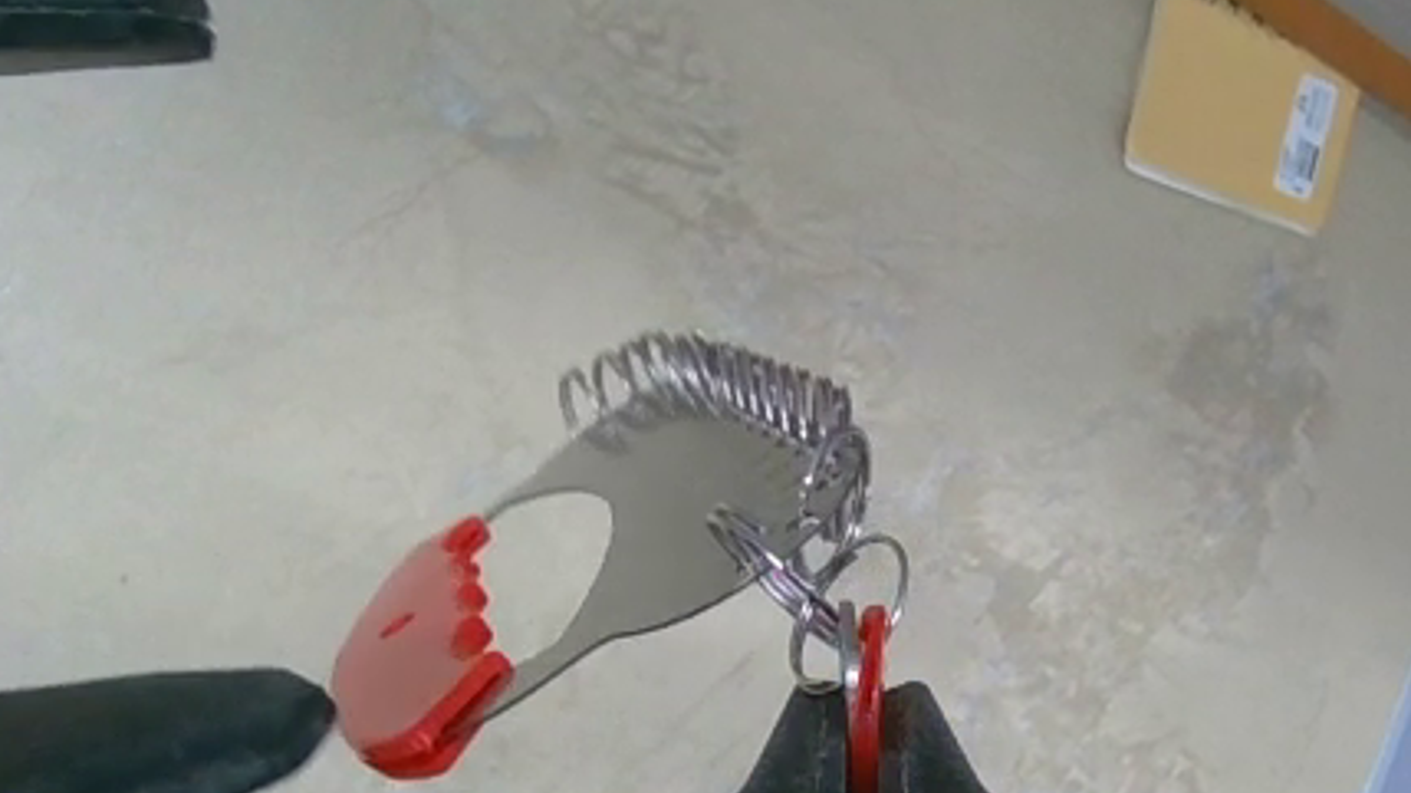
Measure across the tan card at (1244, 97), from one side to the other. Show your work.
Physical size ≈ 7.5 cm
Edges: (1209, 198), (1268, 31)
Apparent size = √((1268 - 1209)² + (198 - 31)²) = 177 px
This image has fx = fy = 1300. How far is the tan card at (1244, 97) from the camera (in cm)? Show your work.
Depth = focal length × physical size / apparent size = 1300 × 7.5 / 177 = 55.1 cm
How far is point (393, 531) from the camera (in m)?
0.45
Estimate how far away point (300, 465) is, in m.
0.44
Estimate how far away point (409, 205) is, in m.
0.44
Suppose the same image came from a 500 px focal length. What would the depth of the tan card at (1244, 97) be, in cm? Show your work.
Depth = focal length × physical size / apparent size = 500 × 7.5 / 177 = 21.2 cm
